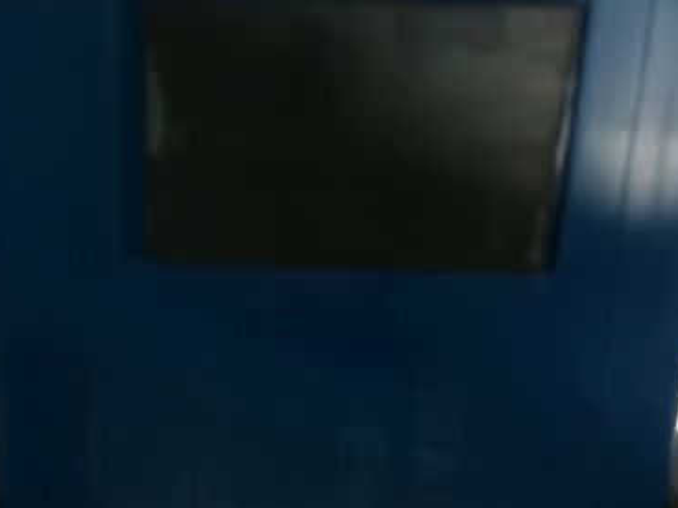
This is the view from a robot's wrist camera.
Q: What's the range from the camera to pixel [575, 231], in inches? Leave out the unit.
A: 3.2
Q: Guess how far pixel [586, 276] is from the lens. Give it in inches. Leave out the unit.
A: 3.2
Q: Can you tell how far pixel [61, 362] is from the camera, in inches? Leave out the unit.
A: 3.2
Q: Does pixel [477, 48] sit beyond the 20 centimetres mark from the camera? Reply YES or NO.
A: NO
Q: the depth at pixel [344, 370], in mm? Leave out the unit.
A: 83
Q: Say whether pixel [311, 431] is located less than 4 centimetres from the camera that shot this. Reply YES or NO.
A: NO
